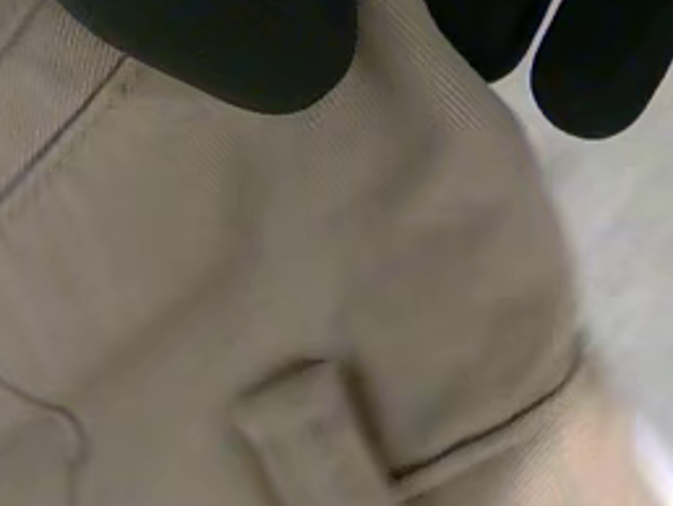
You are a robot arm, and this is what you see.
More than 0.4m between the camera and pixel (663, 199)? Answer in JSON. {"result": true}
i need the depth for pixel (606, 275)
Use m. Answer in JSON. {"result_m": 0.579}
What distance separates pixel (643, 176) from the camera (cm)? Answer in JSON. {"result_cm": 56.2}
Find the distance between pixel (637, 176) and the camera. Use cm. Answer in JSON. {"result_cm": 56.3}
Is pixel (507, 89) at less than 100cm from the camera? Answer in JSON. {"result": true}
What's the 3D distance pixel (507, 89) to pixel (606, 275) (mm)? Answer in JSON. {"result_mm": 122}
